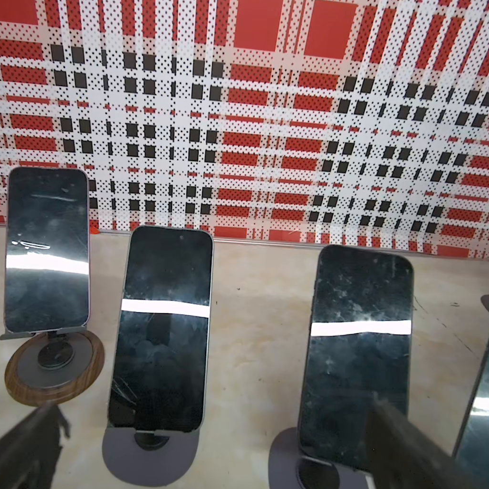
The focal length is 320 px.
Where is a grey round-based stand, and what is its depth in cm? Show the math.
Position in the image: (144, 459)
Edge pixels: (102, 455), (193, 460)
Size in the image = √((193 - 102)² + (460 - 455)²) = 91 px
Physical size ≈ 7.6 cm
Distance from the camera = focal length · physical size / size in the image = 320 · 7.6 / 91 = 26.7 cm
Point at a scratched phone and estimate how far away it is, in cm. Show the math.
Position in the image: (46, 281)
Edge pixels: (46, 168), (46, 330)
Size in the image = 330 - 168 = 162 px
Physical size ≈ 14.4 cm
Distance from the camera = focal length · physical size / size in the image = 320 · 14.4 / 162 = 28.4 cm
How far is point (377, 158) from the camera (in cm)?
61.0
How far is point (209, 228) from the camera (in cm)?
66.7
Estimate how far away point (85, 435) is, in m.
0.281
